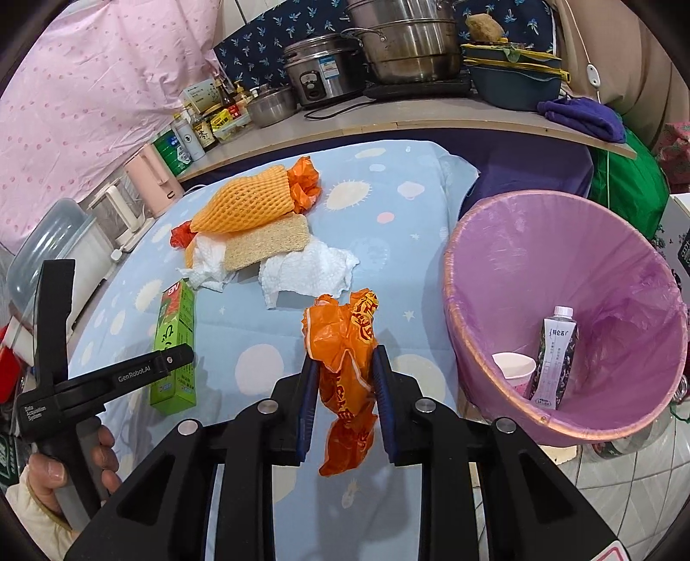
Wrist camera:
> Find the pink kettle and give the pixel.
(153,186)
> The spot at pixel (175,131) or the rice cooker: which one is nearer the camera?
The rice cooker.
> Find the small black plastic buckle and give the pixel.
Not found.
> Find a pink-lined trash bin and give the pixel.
(518,242)
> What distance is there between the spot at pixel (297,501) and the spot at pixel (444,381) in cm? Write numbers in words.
Thirteen centimetres.
